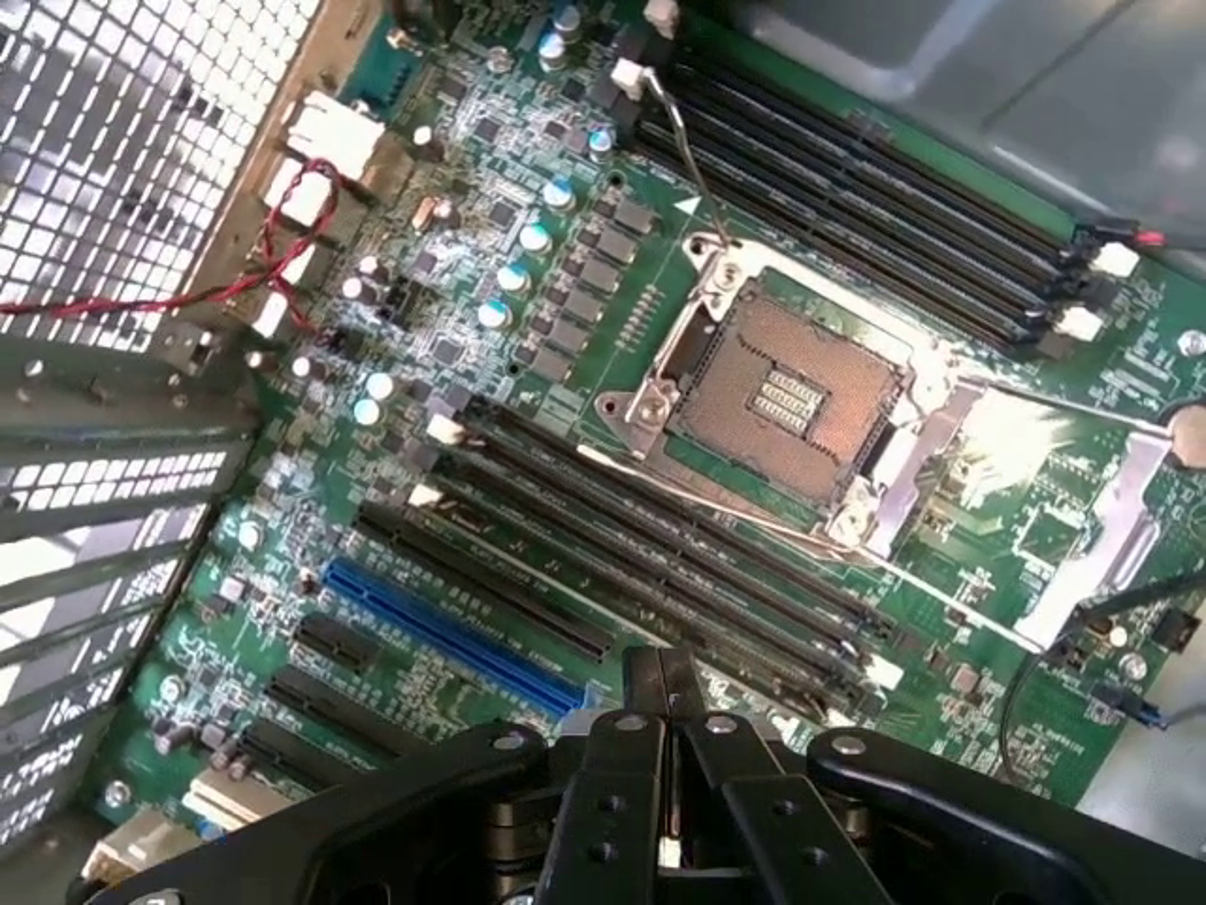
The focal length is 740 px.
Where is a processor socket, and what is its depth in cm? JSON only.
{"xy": [792, 387], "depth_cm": 22.8}
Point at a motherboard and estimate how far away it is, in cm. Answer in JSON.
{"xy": [566, 406], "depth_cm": 23.3}
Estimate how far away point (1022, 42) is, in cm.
17.2
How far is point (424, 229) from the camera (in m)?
0.232
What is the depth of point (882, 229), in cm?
22.3
